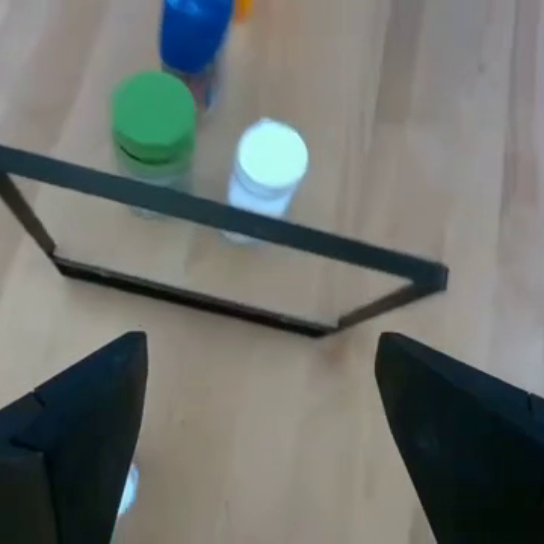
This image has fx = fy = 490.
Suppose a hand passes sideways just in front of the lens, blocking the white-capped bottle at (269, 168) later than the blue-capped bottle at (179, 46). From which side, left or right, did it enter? Left
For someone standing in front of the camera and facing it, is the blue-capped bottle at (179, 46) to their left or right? Right
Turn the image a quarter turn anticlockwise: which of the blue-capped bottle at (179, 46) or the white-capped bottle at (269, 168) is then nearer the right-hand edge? The white-capped bottle
